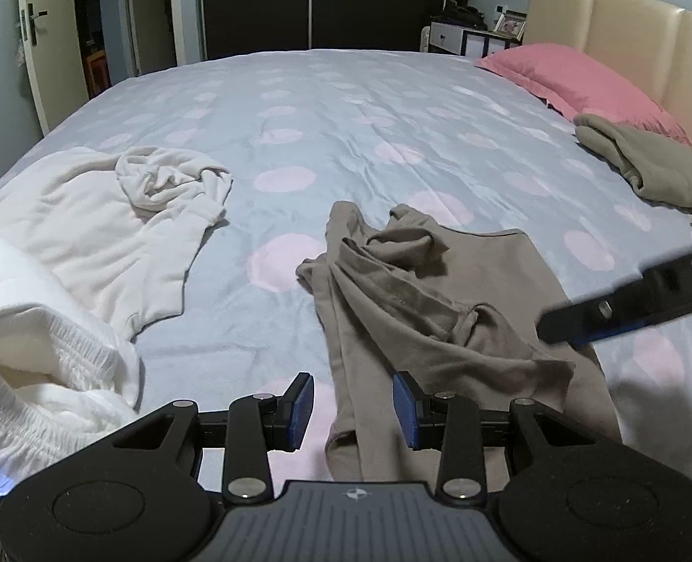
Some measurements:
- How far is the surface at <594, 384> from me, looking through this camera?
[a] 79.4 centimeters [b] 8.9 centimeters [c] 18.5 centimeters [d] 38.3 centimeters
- c
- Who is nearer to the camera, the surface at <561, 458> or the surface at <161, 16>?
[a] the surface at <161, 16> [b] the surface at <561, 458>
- b
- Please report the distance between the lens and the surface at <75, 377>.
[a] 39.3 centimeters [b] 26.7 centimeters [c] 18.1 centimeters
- c
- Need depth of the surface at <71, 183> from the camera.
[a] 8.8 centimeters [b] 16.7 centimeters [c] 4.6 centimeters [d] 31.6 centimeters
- d
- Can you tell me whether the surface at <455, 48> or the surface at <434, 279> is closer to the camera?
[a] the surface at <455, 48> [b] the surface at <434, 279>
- b
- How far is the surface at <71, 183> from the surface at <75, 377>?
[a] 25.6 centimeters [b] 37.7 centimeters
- a
